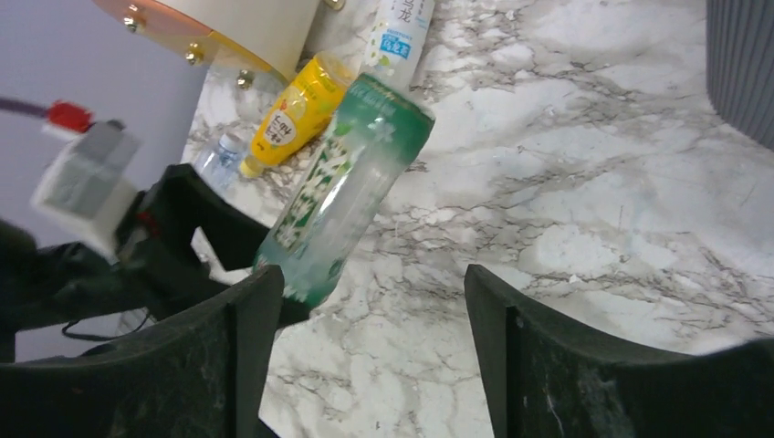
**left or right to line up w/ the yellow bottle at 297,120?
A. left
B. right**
A. left

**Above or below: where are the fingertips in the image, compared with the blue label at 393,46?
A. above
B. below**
B. below

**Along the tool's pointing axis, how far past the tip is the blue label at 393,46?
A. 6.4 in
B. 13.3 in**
B. 13.3 in

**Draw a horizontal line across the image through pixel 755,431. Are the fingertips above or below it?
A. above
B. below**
A. above

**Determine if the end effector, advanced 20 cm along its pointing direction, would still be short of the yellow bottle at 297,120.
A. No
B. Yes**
B. Yes

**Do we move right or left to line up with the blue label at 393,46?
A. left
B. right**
B. right

